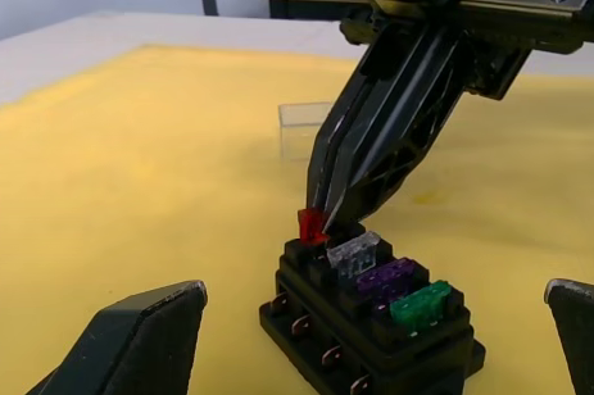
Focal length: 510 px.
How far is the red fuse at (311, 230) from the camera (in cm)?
17.5
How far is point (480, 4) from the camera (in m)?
0.148
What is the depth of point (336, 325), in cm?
15.5
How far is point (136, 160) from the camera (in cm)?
30.2
